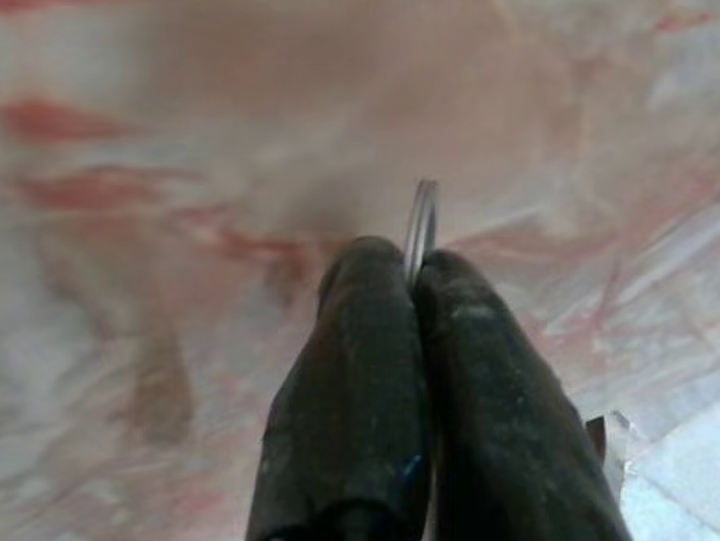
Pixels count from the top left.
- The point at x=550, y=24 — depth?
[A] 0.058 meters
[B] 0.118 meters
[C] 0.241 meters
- [B]
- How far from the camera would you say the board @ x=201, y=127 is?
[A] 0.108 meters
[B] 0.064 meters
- [A]
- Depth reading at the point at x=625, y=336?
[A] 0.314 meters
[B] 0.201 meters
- [A]
